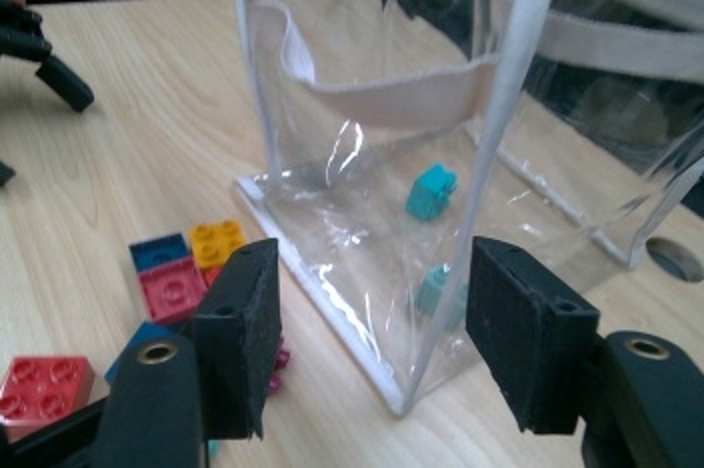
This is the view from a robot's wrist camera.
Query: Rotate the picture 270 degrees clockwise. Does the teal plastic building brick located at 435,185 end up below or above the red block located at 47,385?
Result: Above
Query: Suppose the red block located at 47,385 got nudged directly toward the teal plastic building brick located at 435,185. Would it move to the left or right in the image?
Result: Right
